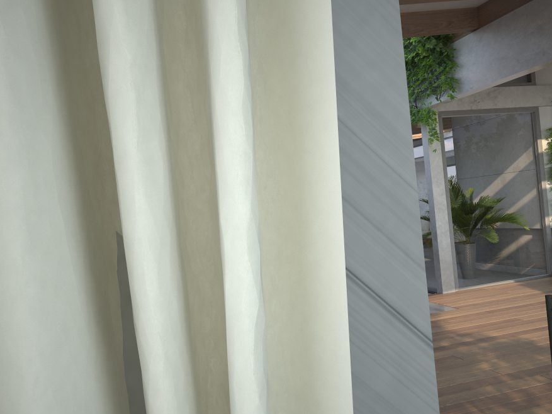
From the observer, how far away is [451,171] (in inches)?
325

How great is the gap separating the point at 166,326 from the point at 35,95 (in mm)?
245

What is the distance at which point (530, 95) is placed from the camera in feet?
28.3

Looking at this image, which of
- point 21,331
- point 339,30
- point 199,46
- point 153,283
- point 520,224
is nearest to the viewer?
point 21,331

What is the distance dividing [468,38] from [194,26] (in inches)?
279

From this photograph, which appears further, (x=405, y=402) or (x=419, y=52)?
(x=419, y=52)

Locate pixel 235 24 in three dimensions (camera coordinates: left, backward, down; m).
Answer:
(0.04, -0.54, -0.18)

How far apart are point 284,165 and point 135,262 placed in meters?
0.21

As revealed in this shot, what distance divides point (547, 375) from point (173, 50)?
4.44 meters

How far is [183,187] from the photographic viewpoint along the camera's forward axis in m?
0.64

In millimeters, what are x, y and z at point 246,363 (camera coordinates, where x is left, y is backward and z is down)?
(29, -547, 154)

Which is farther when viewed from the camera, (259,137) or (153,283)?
(259,137)

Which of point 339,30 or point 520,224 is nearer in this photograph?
point 339,30

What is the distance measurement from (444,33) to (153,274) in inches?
275

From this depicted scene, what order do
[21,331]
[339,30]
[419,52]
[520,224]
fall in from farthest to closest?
[520,224], [419,52], [339,30], [21,331]

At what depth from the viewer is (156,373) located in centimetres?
54

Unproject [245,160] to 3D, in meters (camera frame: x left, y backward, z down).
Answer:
(0.03, -0.55, -0.05)

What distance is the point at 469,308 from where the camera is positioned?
6.88 metres

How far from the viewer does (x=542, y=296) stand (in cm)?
717

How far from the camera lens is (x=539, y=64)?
592 centimetres

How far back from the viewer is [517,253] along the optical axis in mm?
8539

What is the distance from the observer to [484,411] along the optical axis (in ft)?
12.0

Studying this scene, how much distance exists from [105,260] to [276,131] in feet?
0.83
